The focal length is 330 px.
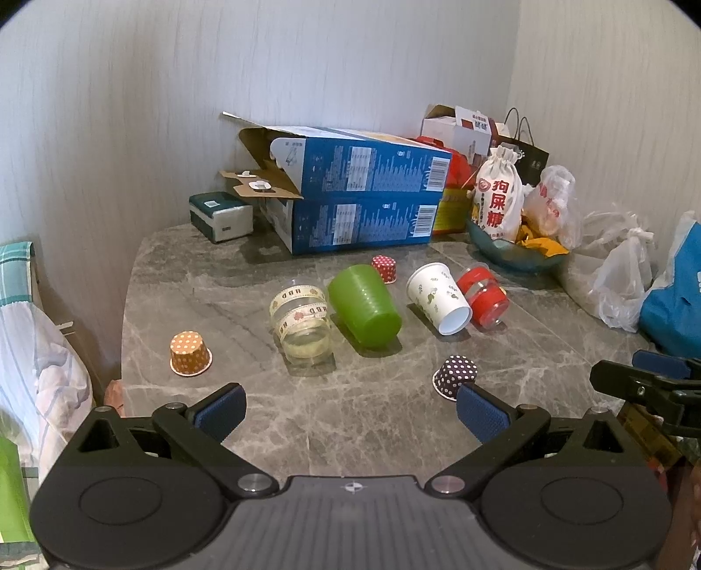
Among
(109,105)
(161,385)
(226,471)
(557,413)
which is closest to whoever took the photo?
(226,471)

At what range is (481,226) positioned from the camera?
595mm

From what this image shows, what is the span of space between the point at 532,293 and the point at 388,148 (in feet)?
1.236

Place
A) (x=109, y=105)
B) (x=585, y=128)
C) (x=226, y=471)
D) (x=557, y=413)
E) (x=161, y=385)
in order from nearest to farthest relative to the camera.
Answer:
(x=226, y=471) < (x=161, y=385) < (x=557, y=413) < (x=109, y=105) < (x=585, y=128)

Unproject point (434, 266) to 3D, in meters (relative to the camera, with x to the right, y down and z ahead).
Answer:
(0.114, -0.058, 0.429)

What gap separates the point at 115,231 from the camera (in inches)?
22.17

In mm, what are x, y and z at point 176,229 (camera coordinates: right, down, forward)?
(-367, -170, 610)

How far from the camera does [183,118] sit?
51.8cm

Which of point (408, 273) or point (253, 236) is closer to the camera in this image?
point (408, 273)

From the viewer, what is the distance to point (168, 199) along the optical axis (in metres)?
0.597

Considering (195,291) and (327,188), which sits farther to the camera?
(327,188)

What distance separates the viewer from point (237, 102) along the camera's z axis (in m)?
0.558

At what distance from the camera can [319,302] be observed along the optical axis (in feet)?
1.131

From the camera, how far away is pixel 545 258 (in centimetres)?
53.9

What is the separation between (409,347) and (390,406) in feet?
0.321

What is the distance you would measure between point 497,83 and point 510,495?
1217mm

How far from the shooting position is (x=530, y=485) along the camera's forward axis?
53 millimetres

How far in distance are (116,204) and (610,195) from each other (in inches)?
50.46

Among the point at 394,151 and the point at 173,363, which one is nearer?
the point at 173,363

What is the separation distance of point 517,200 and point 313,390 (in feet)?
1.734

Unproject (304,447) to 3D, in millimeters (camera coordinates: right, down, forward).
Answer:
(-40, 120, 267)

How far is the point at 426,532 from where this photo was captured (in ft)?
0.149

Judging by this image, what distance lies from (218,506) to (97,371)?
3.084 feet
